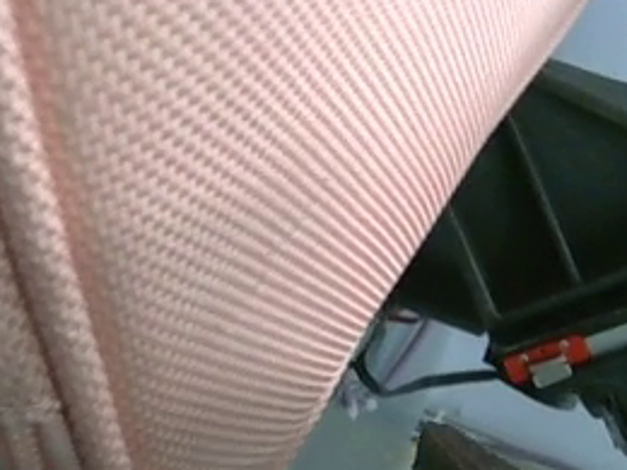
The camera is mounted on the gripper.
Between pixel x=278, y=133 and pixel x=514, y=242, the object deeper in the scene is pixel x=514, y=242.
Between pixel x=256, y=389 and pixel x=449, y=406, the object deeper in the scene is pixel x=449, y=406.
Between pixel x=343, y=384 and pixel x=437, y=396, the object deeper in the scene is pixel x=437, y=396.
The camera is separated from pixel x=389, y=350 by 0.641 m.
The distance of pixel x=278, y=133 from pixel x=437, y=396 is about 0.812 m.
